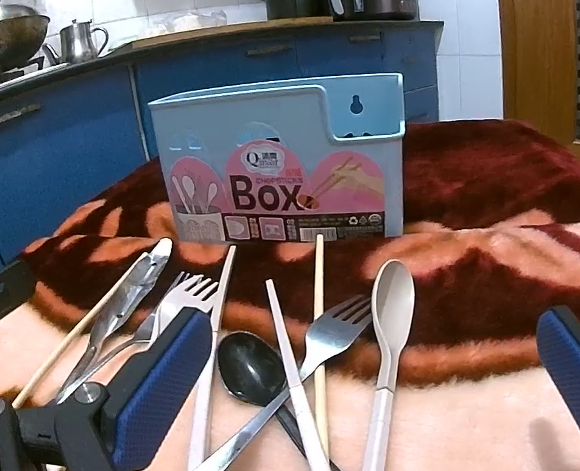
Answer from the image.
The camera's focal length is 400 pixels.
1. Say the depth of the light blue utensil box seen at (280,162).
26.2 centimetres
2. Say the depth of the black spoon seen at (249,368).
17.0 centimetres
3. Say the depth of the pale chopstick seen at (306,420).
13.6 centimetres
4. Say the depth of the thin wooden chopstick seen at (318,298).
21.0 centimetres
5. Say the depth of the beige spoon seen at (394,298).
18.6 centimetres
6. Say the depth of point (245,18).
136.8 centimetres
7. Check whether the distance from the camera to point (359,102) exceeds 60 centimetres.
no
8. Which is the more distant of point (239,126) and point (333,431)?
point (239,126)
